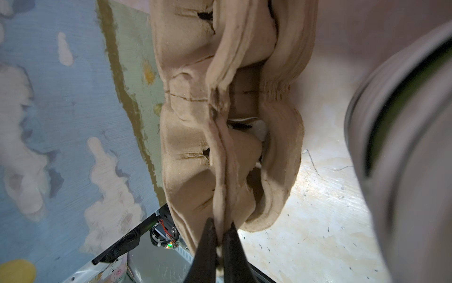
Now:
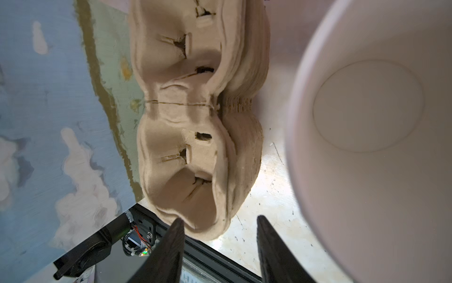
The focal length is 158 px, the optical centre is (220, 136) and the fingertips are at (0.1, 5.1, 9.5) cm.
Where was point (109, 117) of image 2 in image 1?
[133, 124]
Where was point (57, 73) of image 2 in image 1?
[82, 83]
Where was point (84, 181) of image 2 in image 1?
[110, 189]
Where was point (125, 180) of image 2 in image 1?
[149, 185]
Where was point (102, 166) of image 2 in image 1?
[127, 173]
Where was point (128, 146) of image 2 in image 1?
[151, 152]
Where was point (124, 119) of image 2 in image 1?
[148, 124]
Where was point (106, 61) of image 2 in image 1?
[129, 66]
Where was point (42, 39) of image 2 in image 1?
[67, 49]
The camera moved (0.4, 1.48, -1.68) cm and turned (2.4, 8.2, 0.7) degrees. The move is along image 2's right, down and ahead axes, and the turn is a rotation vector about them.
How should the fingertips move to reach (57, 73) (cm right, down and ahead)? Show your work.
In image 1: (82, 83)
Lens distortion: small
With the camera's turn undone = (82, 83) rotated by (-2.4, -8.2, -0.7) degrees = (38, 85)
Shift in x = 38 - 57 = -19 px
Pixels from centre = 38 - 220 = -182 px
Depth = (focal length * move right - pixels from centre * move ahead) / shift = (158 * 0.4 - (-182) * (-1.68)) / (-19) = (63.2 - 305.76) / (-19) = -242.56 / (-19) = 12.8 cm
Right of the camera: about -13.2 cm
Down from the camera: about -4.7 cm
From the fingertips = (right, down, depth) - fingertips = (-13.2, -4.7, 12.8) - (0.1, 5.1, 9.5) = (-13.3, -9.8, 3.3) cm
Between the fingers? no
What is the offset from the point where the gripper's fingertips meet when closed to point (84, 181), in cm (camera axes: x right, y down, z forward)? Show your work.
In image 1: (110, 189)
Lens distortion: small
With the camera's turn undone = (110, 189) rotated by (-2.4, -8.2, -0.7) degrees = (71, 205)
Shift in y = 205 - 181 = 24 px
Pixels from centre = 205 - 136 = 69 px
Depth = (focal length * move down - pixels from centre * move ahead) / shift = (158 * 1.48 - 69 * (-1.68)) / 24 = (233.84 - (-115.92)) / 24 = 349.76 / 24 = 14.6 cm
Right of the camera: about -12.6 cm
Down from the camera: about 3.9 cm
From the fingertips = (right, down, depth) - fingertips = (-12.6, 3.9, 14.6) - (0.1, 5.1, 9.5) = (-12.7, -1.2, 5.1) cm
Between the fingers? no
